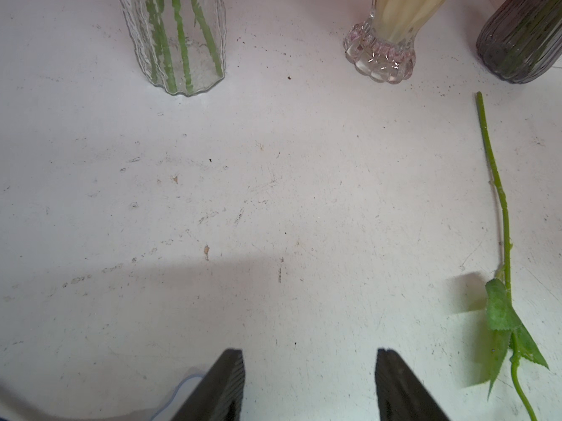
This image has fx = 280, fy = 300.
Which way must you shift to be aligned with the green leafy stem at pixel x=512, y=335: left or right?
Right
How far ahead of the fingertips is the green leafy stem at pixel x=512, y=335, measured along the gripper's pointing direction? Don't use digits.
Nine centimetres
